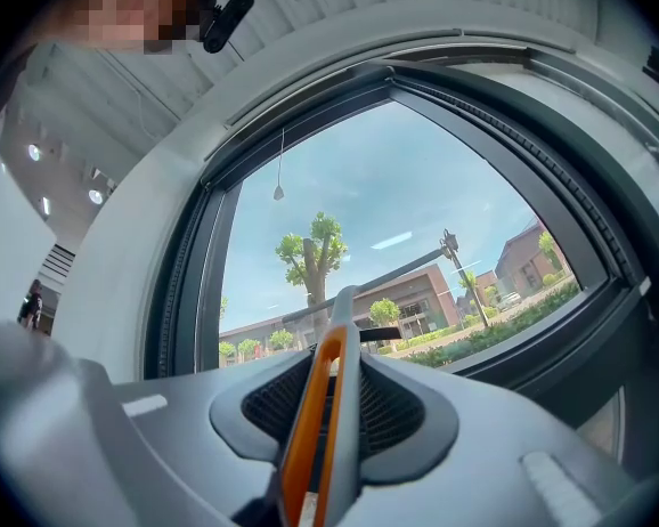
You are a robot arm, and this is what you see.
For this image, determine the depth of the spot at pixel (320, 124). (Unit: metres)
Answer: I'd say 0.51 metres.
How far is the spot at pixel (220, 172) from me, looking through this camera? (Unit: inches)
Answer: Its depth is about 23 inches.
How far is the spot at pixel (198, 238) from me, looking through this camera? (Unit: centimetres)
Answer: I'd estimate 51 centimetres.
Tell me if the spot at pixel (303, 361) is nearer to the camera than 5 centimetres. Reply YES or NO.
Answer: NO
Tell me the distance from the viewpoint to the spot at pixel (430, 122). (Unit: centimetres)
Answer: Its depth is about 34 centimetres.
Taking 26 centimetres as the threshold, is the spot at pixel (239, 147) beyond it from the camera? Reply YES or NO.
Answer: YES
